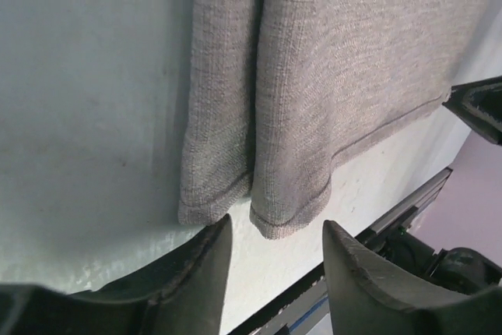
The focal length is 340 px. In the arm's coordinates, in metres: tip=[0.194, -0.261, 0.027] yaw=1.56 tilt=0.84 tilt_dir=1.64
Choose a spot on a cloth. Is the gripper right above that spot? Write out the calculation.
Cloth: at (357, 60)
Where the gripper would land: (273, 226)
Error right in the image: about 0.076 m
Error up in the image: about 0.046 m
Image right, in the arm's axes = (cos(yaw), sin(yaw)) = (cos(1.56), sin(1.56)) = (0.011, 1.000)
Image up, in the arm's axes = (-sin(yaw), cos(yaw)) = (-1.000, 0.011)
Move = error right * image right + error up * image up = 0.076 * (0.011, 1.000) + 0.046 * (-1.000, 0.011) = (-0.045, 0.077) m
Target = tip + move = (0.194, -0.261) + (-0.045, 0.077) = (0.149, -0.184) m
Distance to move = sqrt((-0.045)^2 + 0.077^2) = 0.089 m
Lined up (within 0.02 m)? 0.089 >= 0.02, so no
